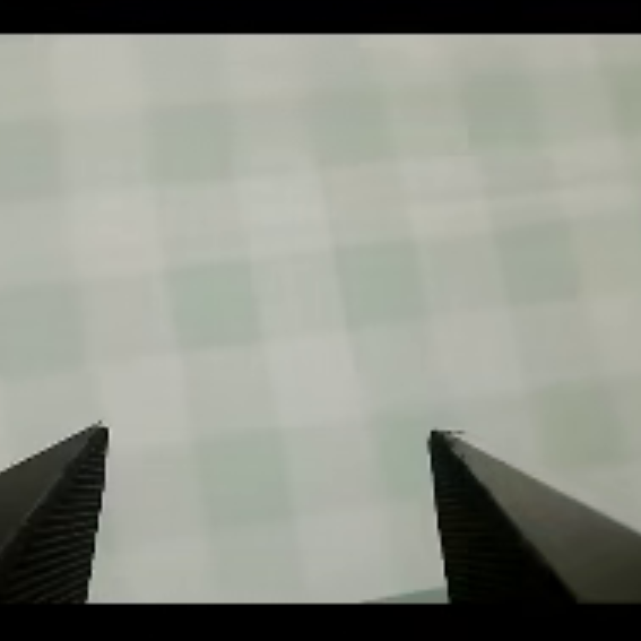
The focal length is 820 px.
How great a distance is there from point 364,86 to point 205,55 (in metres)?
0.079

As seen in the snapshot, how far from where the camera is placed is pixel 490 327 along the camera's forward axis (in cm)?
38.9

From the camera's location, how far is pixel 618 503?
14.97 inches

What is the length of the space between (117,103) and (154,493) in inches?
7.13

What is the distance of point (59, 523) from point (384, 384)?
0.284 metres

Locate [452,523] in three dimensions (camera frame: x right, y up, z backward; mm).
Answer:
(18, -28, -113)

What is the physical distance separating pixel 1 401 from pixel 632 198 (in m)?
0.317

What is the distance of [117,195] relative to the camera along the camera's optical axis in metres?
0.371

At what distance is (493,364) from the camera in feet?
1.263

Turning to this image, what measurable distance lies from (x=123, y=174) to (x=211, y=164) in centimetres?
4.1

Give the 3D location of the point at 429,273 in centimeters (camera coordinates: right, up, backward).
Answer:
(5.1, 2.3, -39.0)

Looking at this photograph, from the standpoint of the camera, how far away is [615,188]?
41.6 centimetres

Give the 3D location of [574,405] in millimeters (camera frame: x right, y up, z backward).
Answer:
(119, -40, -387)

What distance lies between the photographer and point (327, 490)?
1.180ft

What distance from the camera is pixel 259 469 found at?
357 mm

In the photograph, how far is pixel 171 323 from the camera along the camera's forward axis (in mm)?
364

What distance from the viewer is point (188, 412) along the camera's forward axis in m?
0.357

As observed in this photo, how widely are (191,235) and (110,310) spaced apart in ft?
0.166
